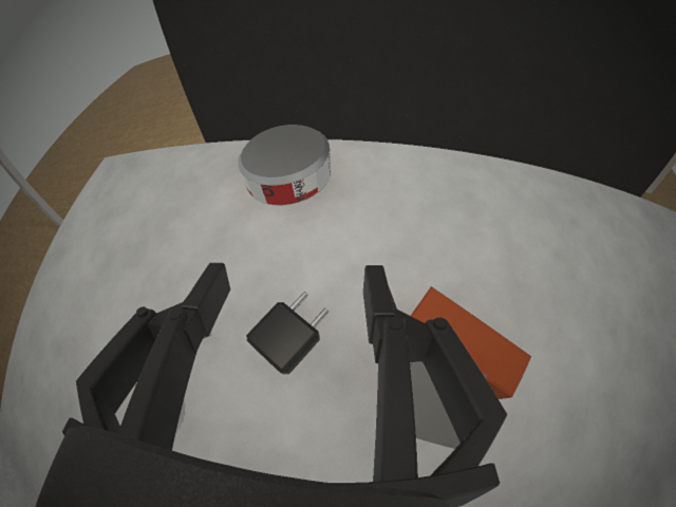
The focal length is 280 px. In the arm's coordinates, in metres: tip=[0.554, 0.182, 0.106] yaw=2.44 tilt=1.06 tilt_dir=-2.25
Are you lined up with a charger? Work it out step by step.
Charger: pixel (285, 335)
Going straight down, the gripper lands at: (313, 325)
Gap right in the picture ≈ -0.017 m
Gap up in the picture ≈ -0.009 m
Picture right, in the arm's axes = (cos(yaw), sin(yaw)) = (cos(2.44), sin(2.44)) = (-0.764, 0.645)
Picture up, in the arm's axes = (-sin(yaw), cos(yaw)) = (-0.645, -0.764)
Move = gap right · picture right + gap up · picture up = -0.017 · (-0.764, 0.645) + (-0.009) · (-0.645, -0.764) = (0.019, -0.004) m
Goal = tip + move = (0.554, 0.182) + (0.019, -0.004) = (0.573, 0.178) m
Distance to move = √(0.019² + (-0.004)²) = 0.019 m
Lined up (within 0.02 m)? 0.019 < 0.02, so yes
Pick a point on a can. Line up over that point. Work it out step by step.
Can: pixel (285, 165)
Going straight down, the gripper lands at: (313, 325)
Gap right in the picture ≈ -0.027 m
Gap up in the picture ≈ 0.125 m
Picture right, in the arm's axes = (cos(yaw), sin(yaw)) = (cos(2.44), sin(2.44)) = (-0.764, 0.645)
Picture up, in the arm's axes = (-sin(yaw), cos(yaw)) = (-0.645, -0.764)
Move = gap right · picture right + gap up · picture up = -0.027 · (-0.764, 0.645) + 0.125 · (-0.645, -0.764) = (-0.060, -0.113) m
Goal = tip + move = (0.554, 0.182) + (-0.060, -0.113) = (0.494, 0.069) m
Distance to move = √((-0.060)² + (-0.113)²) = 0.128 m
Already lined up (within 0.02 m)? 0.128 ≥ 0.02, so no
